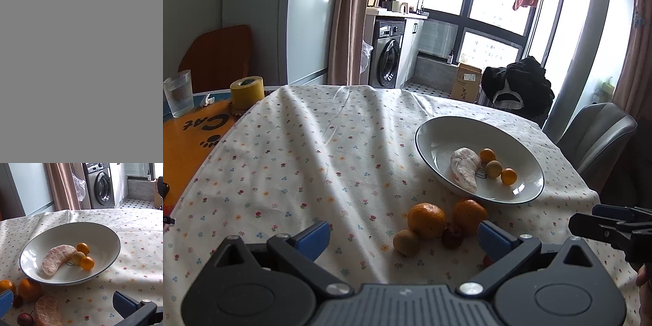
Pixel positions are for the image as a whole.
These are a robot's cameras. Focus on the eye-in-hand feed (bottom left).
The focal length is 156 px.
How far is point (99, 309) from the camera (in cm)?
22.6
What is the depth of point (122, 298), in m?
0.11
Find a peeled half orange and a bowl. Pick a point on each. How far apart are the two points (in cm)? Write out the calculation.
Peeled half orange: pixel (48, 313), depth ≈ 22.2 cm
Bowl: pixel (108, 235), depth ≈ 32.8 cm
Offset across the image ≈ 17.7 cm
Depth offset = 32.8 - 22.2 = 10.6 cm
Total distance = sqrt(offset across the image^2 + depth offset^2) = sqrt(17.7^2 + 10.6^2) = 20.6 cm
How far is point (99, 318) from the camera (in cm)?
21.3
